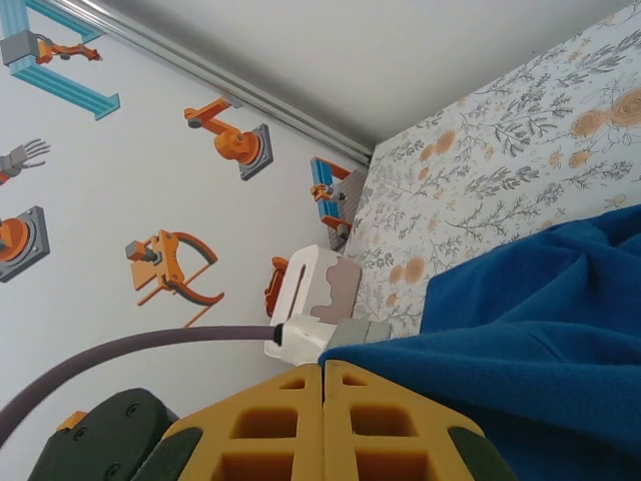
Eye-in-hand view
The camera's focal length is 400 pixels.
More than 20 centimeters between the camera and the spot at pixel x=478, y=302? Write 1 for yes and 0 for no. 1
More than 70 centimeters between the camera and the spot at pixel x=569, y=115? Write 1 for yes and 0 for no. 0
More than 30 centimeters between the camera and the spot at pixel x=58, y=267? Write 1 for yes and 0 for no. 1
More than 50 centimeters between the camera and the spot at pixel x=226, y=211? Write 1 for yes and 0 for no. 1
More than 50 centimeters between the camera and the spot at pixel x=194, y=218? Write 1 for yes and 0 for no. 1
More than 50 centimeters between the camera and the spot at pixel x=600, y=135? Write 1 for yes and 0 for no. 0
